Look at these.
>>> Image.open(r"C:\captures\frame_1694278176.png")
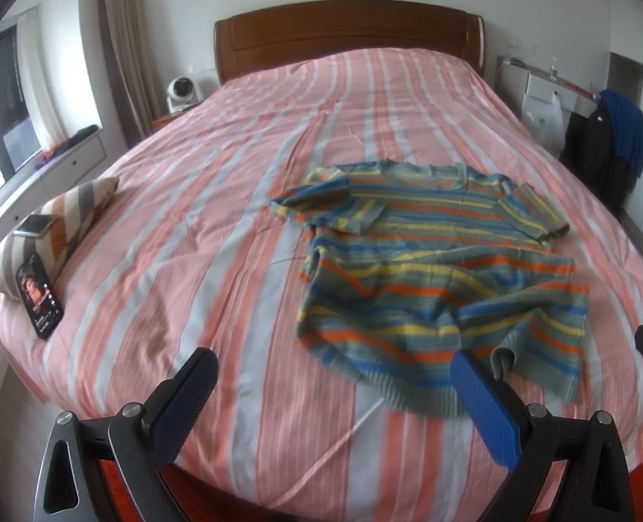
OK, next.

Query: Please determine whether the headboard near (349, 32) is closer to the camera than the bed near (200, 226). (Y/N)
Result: N
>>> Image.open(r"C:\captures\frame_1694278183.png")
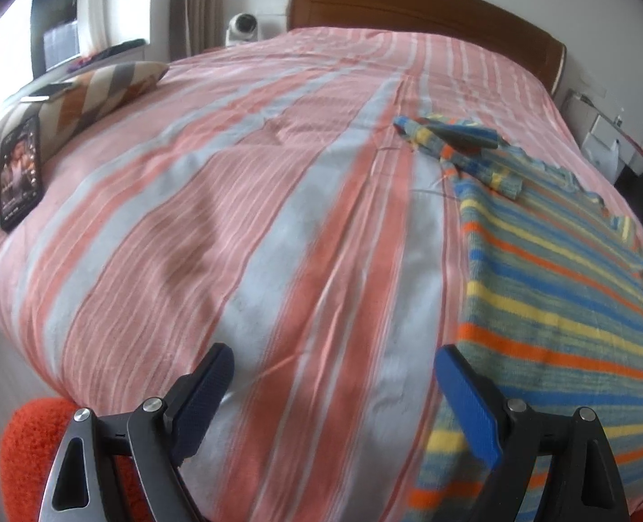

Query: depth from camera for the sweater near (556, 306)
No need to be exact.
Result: 139 millimeters
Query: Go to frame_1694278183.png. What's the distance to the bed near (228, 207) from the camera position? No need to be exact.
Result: 171 millimeters
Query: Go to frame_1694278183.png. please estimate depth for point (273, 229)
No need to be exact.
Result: 162 millimeters
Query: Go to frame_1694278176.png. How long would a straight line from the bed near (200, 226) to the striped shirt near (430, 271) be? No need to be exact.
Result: 334 millimeters
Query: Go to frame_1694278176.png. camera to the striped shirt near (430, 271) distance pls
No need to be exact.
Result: 267 millimeters
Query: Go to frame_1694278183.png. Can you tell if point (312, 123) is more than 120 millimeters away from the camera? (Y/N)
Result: Y
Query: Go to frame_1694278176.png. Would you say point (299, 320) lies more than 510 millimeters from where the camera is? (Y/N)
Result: N
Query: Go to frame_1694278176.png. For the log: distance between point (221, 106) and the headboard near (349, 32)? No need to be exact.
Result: 987 millimeters
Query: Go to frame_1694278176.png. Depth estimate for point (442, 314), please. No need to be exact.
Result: 242 millimeters
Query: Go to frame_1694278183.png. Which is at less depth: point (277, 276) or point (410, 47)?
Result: Point (277, 276)
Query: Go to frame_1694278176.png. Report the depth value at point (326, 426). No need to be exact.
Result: 203 millimeters
